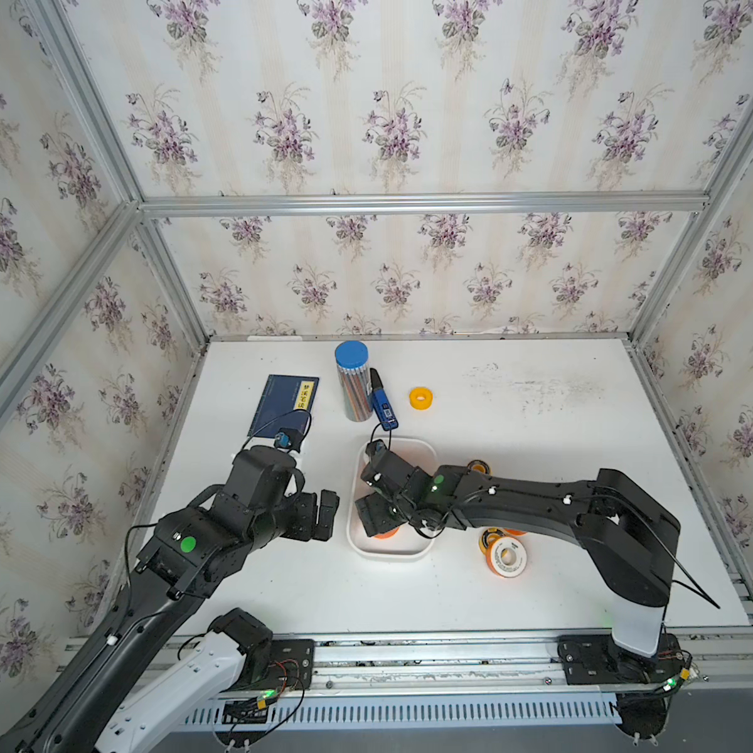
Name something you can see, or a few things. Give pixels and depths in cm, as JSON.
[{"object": "blue stapler", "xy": [387, 418], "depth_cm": 102.8}, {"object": "yellow tape roll", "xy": [421, 398], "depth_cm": 109.8}, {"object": "blue-lidded pencil tube", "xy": [352, 357], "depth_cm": 93.5}, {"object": "aluminium front rail", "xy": [471, 666], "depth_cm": 76.2}]
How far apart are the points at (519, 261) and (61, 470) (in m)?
1.029
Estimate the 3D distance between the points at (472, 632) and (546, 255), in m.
0.830
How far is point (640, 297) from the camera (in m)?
1.199
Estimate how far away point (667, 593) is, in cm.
46.5
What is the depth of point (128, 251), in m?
0.971
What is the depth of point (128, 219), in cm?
89.9
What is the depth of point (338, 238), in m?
1.062
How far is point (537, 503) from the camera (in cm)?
52.8
